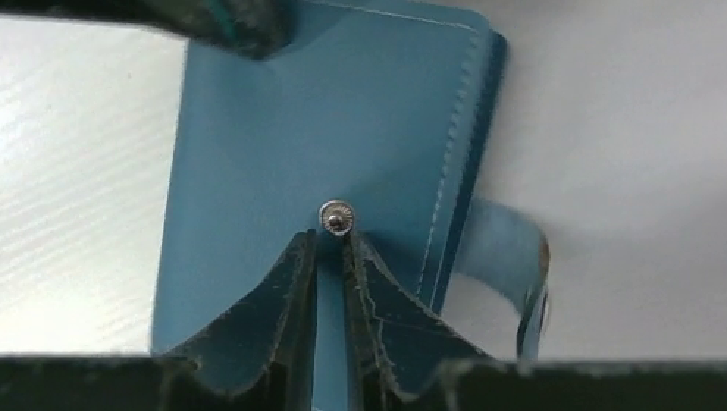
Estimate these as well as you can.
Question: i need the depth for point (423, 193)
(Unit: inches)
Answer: approximately 5.8 in

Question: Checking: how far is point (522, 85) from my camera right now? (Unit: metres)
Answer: approximately 0.158 m

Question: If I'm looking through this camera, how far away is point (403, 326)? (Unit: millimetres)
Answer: approximately 90 mm

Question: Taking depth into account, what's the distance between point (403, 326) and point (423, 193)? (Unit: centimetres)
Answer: approximately 6.1 cm

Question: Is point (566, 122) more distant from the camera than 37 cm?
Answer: no

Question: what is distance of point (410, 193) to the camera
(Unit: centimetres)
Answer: approximately 14.8 cm

